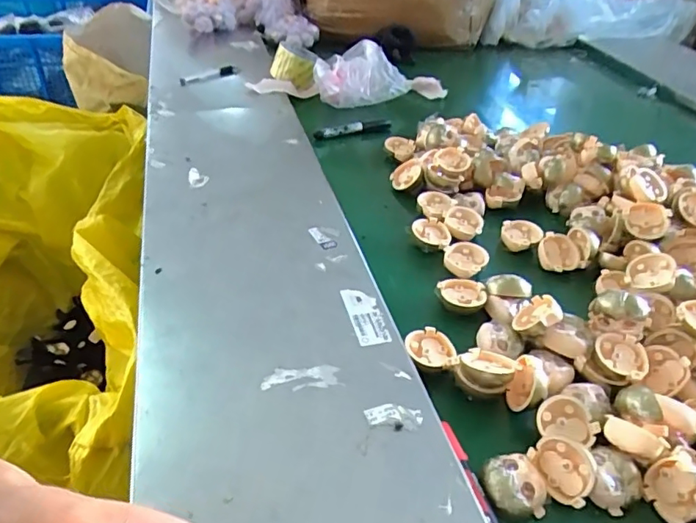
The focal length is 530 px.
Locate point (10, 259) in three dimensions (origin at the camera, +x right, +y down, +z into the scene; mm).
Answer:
(-640, -3, 1008)

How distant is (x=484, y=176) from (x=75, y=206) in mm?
752

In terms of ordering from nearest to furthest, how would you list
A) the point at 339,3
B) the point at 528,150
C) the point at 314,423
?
1. the point at 314,423
2. the point at 528,150
3. the point at 339,3

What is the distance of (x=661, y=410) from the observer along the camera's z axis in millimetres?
441

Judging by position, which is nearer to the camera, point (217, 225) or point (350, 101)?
point (217, 225)

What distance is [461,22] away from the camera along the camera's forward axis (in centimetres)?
121.1

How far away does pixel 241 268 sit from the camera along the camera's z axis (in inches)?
23.51

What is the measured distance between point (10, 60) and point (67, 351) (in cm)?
111.6

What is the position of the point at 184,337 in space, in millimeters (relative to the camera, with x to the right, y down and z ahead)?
(-159, 74, 518)

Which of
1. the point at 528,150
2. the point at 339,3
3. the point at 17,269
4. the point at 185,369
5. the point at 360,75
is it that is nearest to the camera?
the point at 185,369

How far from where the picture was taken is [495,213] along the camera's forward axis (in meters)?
0.72

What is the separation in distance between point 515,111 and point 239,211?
92.7cm

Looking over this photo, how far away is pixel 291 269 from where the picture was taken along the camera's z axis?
1.947 ft

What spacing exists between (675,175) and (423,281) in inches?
16.17

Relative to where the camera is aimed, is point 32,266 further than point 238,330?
Yes

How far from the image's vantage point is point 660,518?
1.342 ft

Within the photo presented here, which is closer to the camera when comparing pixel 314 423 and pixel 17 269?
pixel 314 423

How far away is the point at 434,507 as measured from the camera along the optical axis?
37.7 centimetres

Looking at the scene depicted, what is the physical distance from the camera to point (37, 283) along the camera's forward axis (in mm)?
1029

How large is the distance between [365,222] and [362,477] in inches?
16.46

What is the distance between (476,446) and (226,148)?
52.2cm

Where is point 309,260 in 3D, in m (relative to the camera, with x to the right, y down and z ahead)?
(-0.044, -0.001, 0.601)

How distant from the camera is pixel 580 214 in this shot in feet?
2.33
